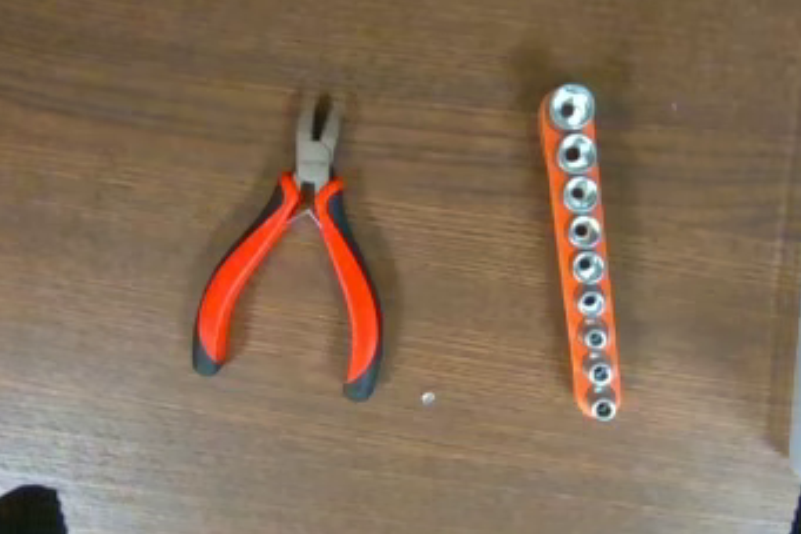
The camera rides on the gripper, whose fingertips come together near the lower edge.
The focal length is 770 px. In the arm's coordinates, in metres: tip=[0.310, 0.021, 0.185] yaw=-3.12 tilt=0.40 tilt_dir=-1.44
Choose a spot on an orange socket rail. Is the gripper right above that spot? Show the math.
Orange socket rail: pixel (564, 118)
Where the gripper would land: (456, 312)
Offset right in the picture ≈ 0.038 m
Offset up in the picture ≈ 0.070 m
Picture right, in the arm's axes = (cos(yaw), sin(yaw)) = (cos(-3.12), sin(-3.12)) = (-1.000, -0.022)
Picture up, in the arm's axes = (-sin(yaw), cos(yaw)) = (0.022, -1.000)
Move = offset right × picture right + offset up × picture up = 0.038 × (-1.000, -0.022) + 0.070 × (0.022, -1.000) = (-0.036, -0.071) m
New position = tip + move = (0.310, 0.021) + (-0.036, -0.071) = (0.274, -0.050) m
Length of the move = √((-0.036)² + (-0.071)²) = 0.080 m
Lined up (within 0.02 m)? 0.080 ≥ 0.02, so no
